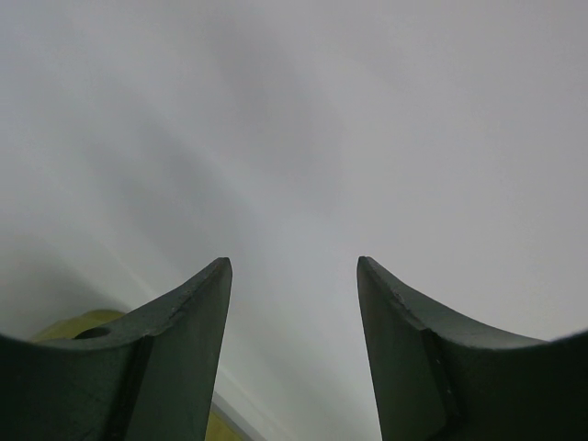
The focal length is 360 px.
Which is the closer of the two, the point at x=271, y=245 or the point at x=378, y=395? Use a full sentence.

Checking the point at x=271, y=245 against the point at x=378, y=395, the one with less depth is the point at x=378, y=395.

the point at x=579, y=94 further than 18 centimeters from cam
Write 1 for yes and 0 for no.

1

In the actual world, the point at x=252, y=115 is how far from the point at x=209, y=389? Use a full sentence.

The segment joining the point at x=252, y=115 and the point at x=209, y=389 has a length of 22.3 centimeters.

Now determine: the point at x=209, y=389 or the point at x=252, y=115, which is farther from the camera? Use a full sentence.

Between the point at x=209, y=389 and the point at x=252, y=115, the more distant from the lens is the point at x=252, y=115.

